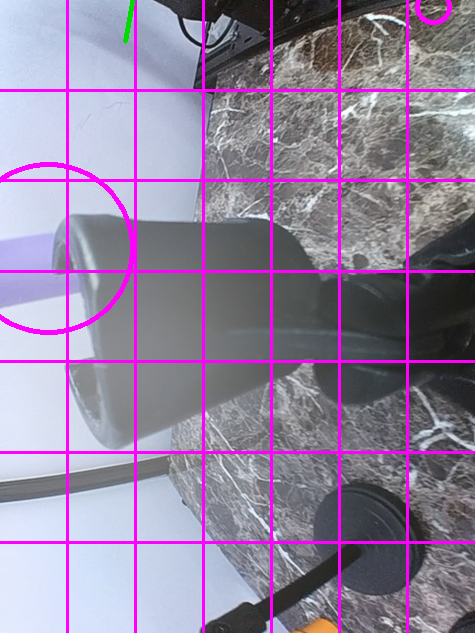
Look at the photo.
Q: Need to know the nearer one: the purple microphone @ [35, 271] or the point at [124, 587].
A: purple microphone @ [35, 271]
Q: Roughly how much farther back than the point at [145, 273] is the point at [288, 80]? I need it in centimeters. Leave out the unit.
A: 24.8
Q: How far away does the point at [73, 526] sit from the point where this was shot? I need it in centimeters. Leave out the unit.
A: 47.3
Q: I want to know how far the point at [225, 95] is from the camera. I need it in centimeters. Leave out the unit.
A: 39.4
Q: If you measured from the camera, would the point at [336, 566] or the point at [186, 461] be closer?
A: point at [336, 566]
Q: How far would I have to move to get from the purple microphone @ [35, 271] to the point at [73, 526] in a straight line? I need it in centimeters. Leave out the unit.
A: 54.5
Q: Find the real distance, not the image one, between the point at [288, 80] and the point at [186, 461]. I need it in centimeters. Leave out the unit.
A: 55.9
